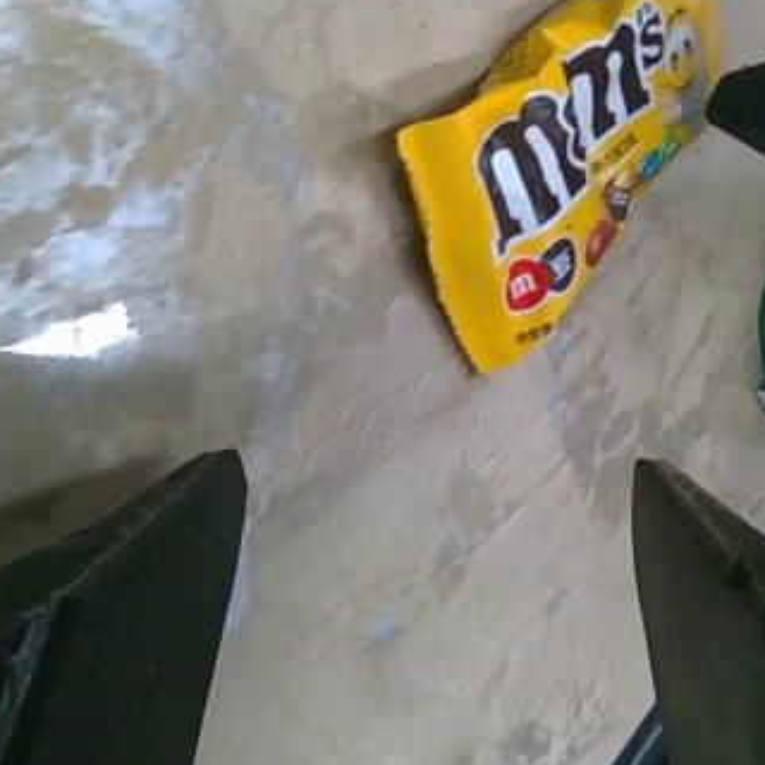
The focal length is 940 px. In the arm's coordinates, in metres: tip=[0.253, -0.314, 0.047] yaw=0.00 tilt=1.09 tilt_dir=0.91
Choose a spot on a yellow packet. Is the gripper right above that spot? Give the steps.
Yellow packet: pixel (527, 178)
Spot straight below the gripper: (279, 444)
Error right in the image ≈ 0.051 m
Error up in the image ≈ 0.052 m
Image right, in the arm's axes = (cos(yaw), sin(yaw)) = (cos(0.00), sin(0.00)) = (1.000, 0.000)
Image up, in the arm's axes = (-sin(yaw), cos(yaw)) = (0.000, 1.000)
Move = error right × image right + error up × image up = 0.051 × (1.000, 0.000) + 0.052 × (0.000, 1.000) = (0.051, 0.052) m
Target = tip + move = (0.253, -0.314) + (0.051, 0.052) = (0.304, -0.262) m
Length of the move = √(0.051² + 0.052²) = 0.073 m
Lined up (within 0.02 m)? 0.073 ≥ 0.02, so no
